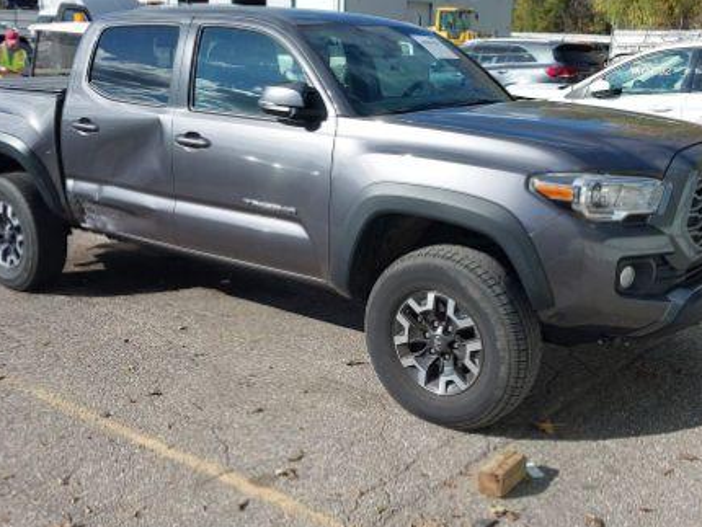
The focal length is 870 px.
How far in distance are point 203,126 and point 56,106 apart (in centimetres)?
134

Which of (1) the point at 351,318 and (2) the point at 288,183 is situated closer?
(2) the point at 288,183

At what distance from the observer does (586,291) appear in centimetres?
355

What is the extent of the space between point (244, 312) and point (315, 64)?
74.8 inches

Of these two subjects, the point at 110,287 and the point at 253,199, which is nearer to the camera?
the point at 253,199

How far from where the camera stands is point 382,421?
162 inches

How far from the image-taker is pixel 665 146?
12.6 ft

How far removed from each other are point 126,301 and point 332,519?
3.03 metres

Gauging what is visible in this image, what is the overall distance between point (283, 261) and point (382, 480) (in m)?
1.36

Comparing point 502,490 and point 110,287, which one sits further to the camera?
point 110,287

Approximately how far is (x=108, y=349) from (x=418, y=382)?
1.94 metres

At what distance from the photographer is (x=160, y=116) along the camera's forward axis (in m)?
4.91

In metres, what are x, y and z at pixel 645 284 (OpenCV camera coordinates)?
(1.24, 0.09, 3.62)

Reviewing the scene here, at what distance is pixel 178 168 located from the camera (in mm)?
4832

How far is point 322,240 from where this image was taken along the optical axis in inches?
168

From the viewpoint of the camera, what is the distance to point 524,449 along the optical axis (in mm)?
3854

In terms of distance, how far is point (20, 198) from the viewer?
5737 mm

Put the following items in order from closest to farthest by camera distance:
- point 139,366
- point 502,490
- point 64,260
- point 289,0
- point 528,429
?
point 502,490 < point 528,429 < point 139,366 < point 64,260 < point 289,0

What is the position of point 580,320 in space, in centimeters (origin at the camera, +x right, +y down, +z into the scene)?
(97, 24, 365)

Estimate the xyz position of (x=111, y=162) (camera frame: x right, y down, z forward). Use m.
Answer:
(-1.43, -0.61, 5.21)

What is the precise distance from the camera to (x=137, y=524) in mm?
3293

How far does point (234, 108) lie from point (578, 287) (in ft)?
6.96

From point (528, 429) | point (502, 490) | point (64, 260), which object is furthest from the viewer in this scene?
point (64, 260)
